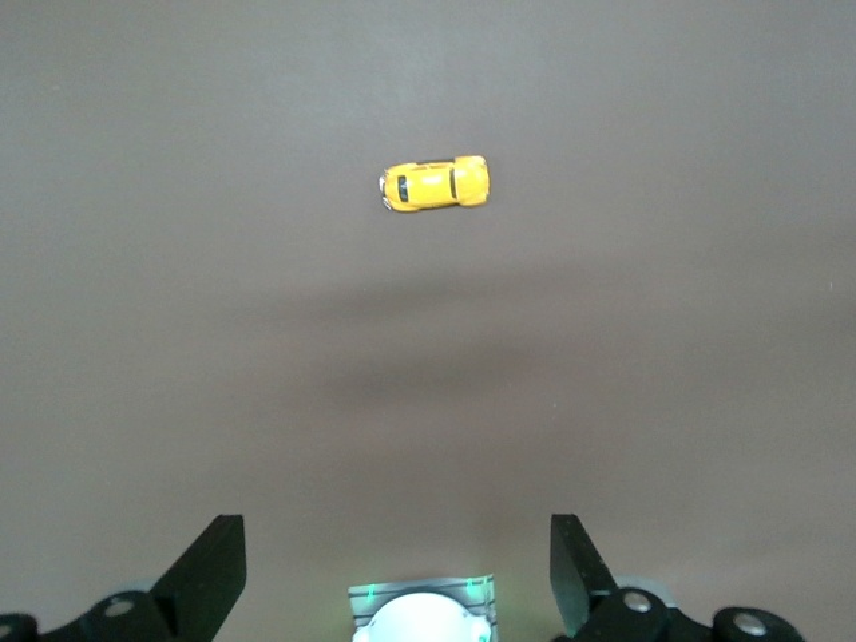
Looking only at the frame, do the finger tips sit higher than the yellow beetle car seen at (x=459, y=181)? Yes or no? no
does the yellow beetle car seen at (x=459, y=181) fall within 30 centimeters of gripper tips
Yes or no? no
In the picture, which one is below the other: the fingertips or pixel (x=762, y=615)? pixel (x=762, y=615)
